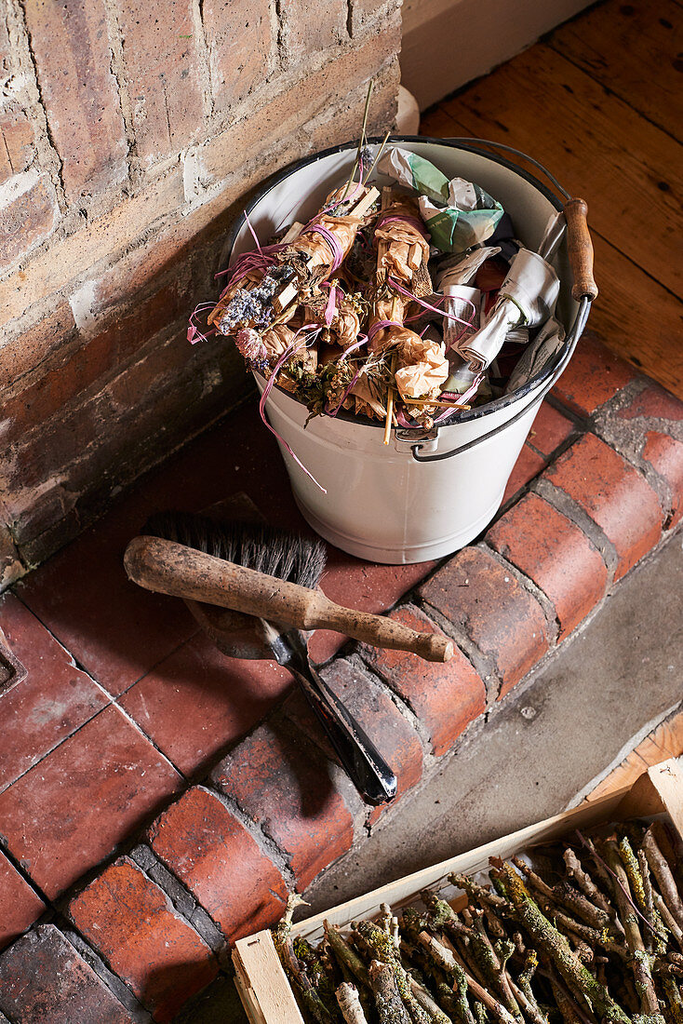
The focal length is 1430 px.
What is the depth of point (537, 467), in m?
1.26
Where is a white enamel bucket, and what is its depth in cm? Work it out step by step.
Position in the image: (415, 464)
Endpoints: (399, 563), (421, 136)
Apparent size = sqrt((421 - 399)^2 + (563 - 136)^2) = 428 px
Actual size ≈ 33.4 cm
Depth = focal length * actual size / apparent size = 1430 * 33.4 / 428 = 111.6 cm
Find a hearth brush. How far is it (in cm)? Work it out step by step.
Position in the image: (276, 637)
Endpoints: (174, 512), (395, 792)
Apparent size = sqrt((395 - 174)^2 + (792 - 512)^2) = 357 px
Actual size ≈ 28.0 cm
Depth = focal length * actual size / apparent size = 1430 * 28.0 / 357 = 112.2 cm
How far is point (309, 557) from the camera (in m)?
1.15
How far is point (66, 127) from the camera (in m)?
0.97
